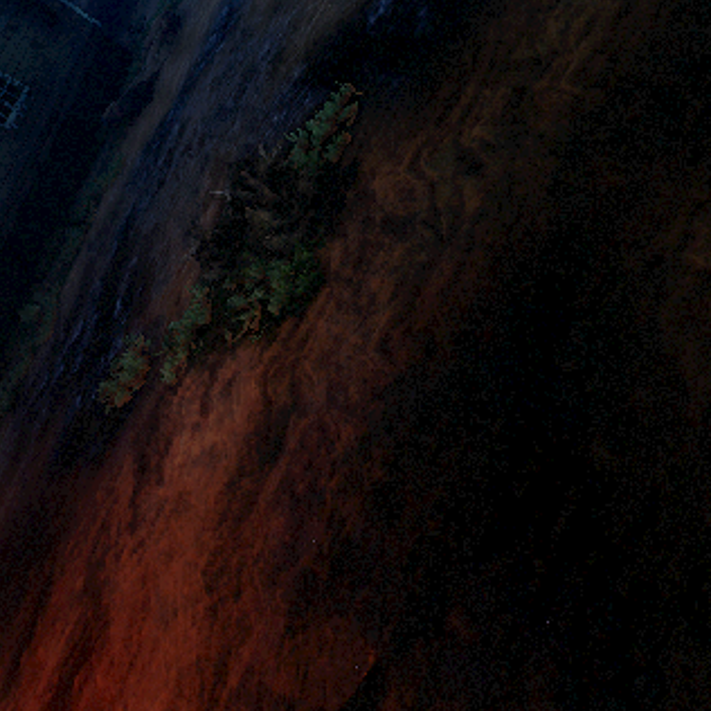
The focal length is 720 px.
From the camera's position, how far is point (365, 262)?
5115mm

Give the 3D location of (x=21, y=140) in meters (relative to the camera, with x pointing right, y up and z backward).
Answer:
(-7.56, 4.92, -15.93)

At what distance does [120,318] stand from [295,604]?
6072mm

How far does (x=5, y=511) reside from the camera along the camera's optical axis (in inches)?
376

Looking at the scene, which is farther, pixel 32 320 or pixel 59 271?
pixel 59 271

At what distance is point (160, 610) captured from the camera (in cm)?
538

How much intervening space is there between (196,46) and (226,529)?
35.4ft

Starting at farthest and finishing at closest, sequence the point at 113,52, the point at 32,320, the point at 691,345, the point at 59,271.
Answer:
the point at 113,52 > the point at 59,271 > the point at 32,320 > the point at 691,345

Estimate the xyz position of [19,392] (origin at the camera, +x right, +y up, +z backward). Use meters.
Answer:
(-5.46, -0.54, -11.90)

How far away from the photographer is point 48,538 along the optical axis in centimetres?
790

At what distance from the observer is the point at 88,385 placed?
358 inches

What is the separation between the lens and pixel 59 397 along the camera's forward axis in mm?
9867

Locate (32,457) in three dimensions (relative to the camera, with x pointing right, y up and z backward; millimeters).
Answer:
(-4236, -1290, -9705)

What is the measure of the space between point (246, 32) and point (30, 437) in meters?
6.71

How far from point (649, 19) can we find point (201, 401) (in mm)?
4503

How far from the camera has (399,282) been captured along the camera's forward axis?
467cm

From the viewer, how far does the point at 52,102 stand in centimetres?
1678

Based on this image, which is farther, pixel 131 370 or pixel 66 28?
pixel 66 28

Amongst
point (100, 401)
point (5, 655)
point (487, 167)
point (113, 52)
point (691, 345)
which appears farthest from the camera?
point (113, 52)

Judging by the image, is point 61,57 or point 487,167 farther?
point 61,57

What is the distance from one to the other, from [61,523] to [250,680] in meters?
4.29

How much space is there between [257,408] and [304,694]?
2.14 m

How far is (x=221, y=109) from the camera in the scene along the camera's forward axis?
9.87m
